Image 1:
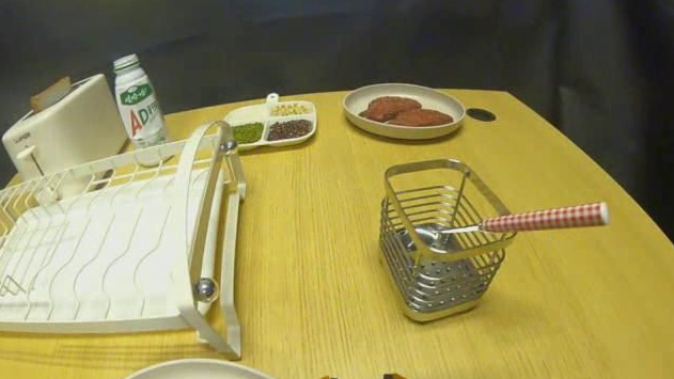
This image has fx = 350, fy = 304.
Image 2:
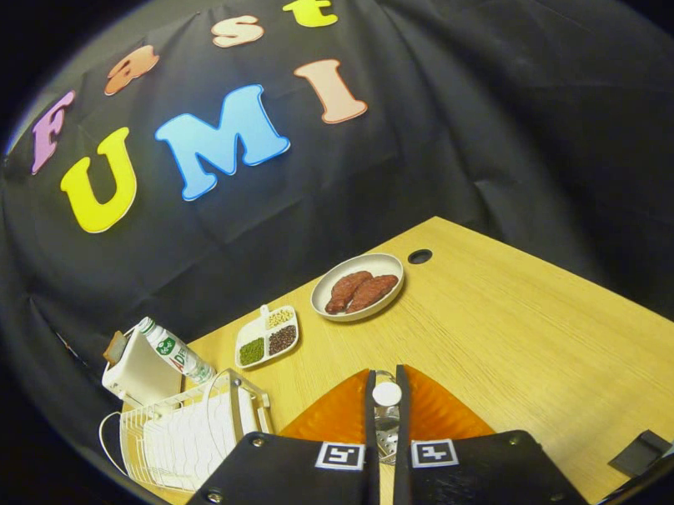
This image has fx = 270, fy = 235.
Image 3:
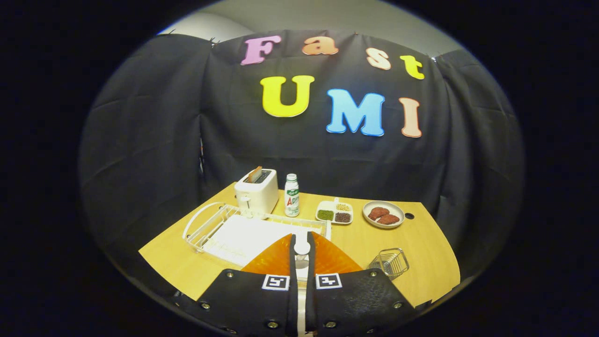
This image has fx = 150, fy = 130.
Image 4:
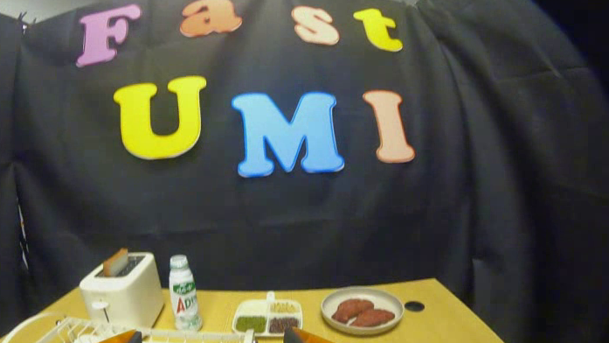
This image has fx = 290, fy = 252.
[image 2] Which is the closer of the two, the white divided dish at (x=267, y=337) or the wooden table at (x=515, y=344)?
The wooden table is closer to the camera.
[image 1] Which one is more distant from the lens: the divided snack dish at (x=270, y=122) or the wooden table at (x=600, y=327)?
I think the divided snack dish.
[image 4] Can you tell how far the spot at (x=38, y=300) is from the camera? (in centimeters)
61 centimetres from the camera.
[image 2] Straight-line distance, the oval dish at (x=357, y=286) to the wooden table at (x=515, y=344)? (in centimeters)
About 31 centimetres, straight-line.
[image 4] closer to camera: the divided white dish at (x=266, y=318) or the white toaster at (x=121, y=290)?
It's the white toaster.
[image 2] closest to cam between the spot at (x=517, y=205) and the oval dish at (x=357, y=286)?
The nearer one is the oval dish at (x=357, y=286).
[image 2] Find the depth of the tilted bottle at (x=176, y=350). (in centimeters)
40 centimetres from the camera.
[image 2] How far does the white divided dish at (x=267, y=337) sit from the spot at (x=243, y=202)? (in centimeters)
I'd say 46 centimetres.
